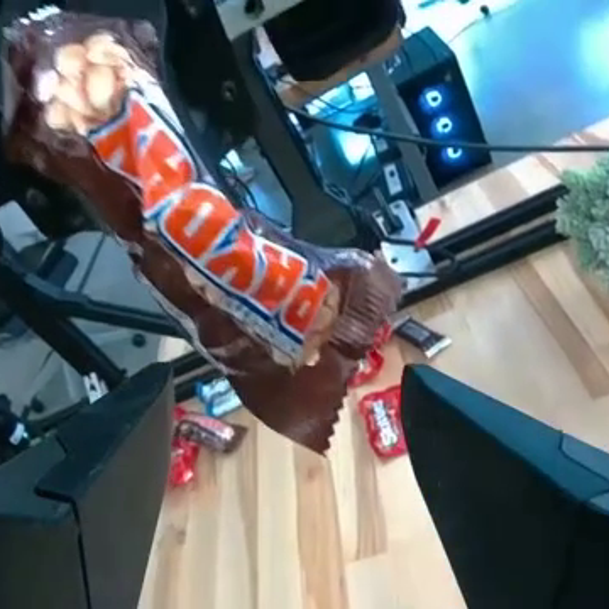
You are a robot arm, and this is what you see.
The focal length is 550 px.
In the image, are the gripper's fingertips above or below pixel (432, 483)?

Above

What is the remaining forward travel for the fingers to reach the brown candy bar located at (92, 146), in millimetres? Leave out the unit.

10

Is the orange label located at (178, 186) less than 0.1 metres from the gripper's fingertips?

Yes

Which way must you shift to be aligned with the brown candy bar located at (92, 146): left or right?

left

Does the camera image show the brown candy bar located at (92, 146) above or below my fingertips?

Above

